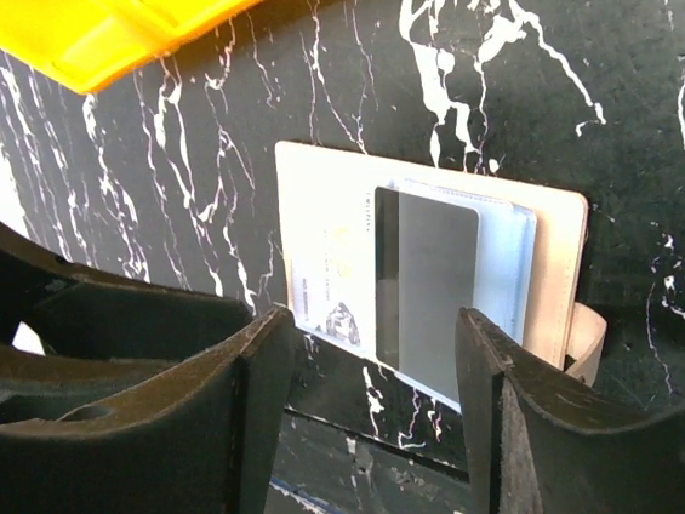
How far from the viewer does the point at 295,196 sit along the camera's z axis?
268mm

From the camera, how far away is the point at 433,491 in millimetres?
272

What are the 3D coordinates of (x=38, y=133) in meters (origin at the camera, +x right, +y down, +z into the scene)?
(-0.280, -0.114, 0.516)

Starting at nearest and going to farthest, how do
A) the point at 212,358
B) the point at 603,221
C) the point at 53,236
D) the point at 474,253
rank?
the point at 212,358 < the point at 603,221 < the point at 474,253 < the point at 53,236

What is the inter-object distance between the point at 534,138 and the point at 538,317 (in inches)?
2.55

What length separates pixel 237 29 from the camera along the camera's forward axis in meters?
0.275

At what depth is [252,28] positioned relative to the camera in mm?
266

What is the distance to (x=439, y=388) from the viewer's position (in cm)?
23.4

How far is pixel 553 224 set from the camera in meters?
0.176

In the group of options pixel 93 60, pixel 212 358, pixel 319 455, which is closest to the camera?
pixel 212 358

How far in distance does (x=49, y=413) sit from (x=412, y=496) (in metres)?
0.188

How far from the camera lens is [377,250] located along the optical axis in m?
0.235

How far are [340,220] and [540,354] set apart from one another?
0.109 m

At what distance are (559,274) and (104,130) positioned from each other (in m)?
0.361

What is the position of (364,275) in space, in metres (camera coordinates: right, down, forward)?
(0.011, 0.009, 0.248)

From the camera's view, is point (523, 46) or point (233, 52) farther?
point (233, 52)

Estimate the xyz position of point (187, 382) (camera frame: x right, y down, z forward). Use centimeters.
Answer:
(-2.6, 2.1, 9.3)

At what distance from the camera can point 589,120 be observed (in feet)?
0.535

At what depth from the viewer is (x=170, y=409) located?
3.07 inches

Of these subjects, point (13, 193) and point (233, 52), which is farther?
point (13, 193)

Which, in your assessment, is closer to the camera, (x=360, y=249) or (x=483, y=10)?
(x=483, y=10)

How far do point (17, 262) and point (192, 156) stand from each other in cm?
14.0

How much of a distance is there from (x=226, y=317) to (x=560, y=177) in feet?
0.528
